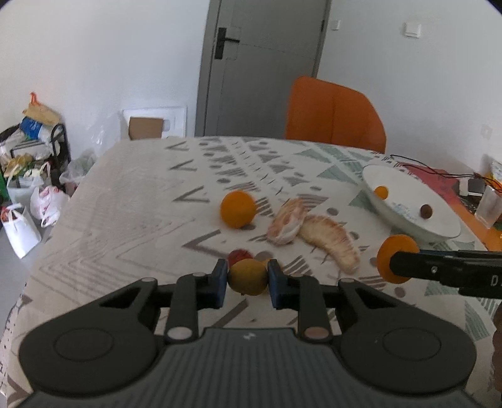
Which border of the frame, left or right, lies furthest from the patterned cloth at pixel (143, 214)? right
To move the patterned cloth at pixel (143, 214) off the picture by the shortest route, should it be slid left or right? left
